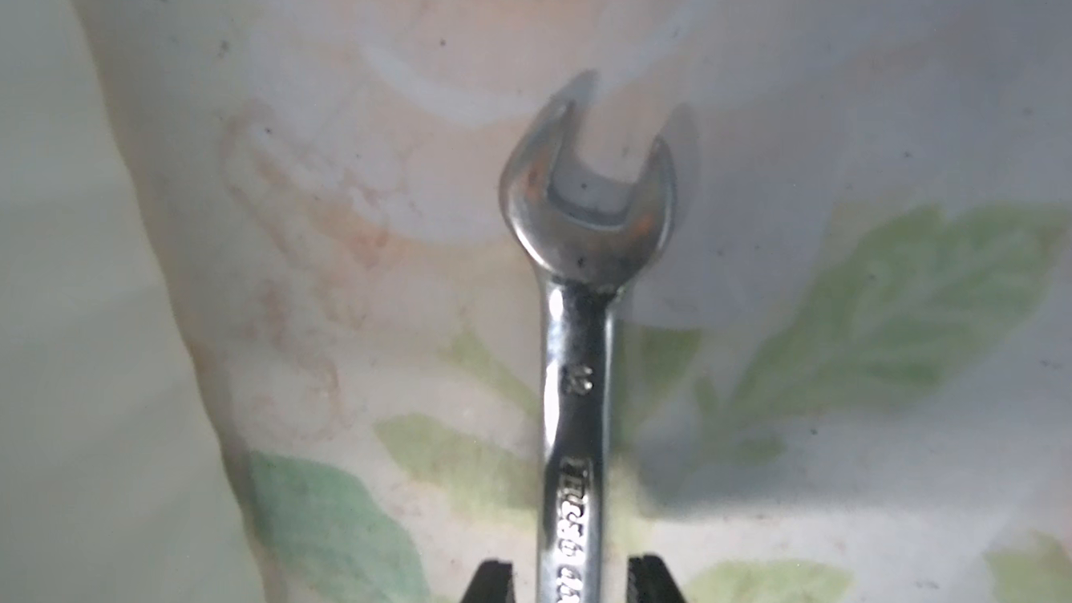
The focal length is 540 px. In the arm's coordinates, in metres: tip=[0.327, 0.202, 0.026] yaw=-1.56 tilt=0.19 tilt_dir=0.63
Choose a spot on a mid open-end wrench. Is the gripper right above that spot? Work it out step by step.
Mid open-end wrench: at (588, 248)
Going straight down, the gripper lands at: (562, 531)
Offset right in the picture ≈ 0.005 m
Offset up in the picture ≈ 0.053 m
Picture right, in the arm's axes = (cos(yaw), sin(yaw)) = (cos(-1.56), sin(-1.56)) = (0.011, -1.000)
Picture up, in the arm's axes = (-sin(yaw), cos(yaw)) = (1.000, 0.011)
Move = offset right · picture right + offset up · picture up = 0.005 · (0.011, -1.000) + 0.053 · (1.000, 0.011) = (0.053, -0.004) m
Goal = tip + move = (0.327, 0.202) + (0.053, -0.004) = (0.380, 0.198) m
Distance to move = √(0.053² + (-0.004)²) = 0.053 m
Lined up (within 0.02 m)? 0.053 ≥ 0.02, so no
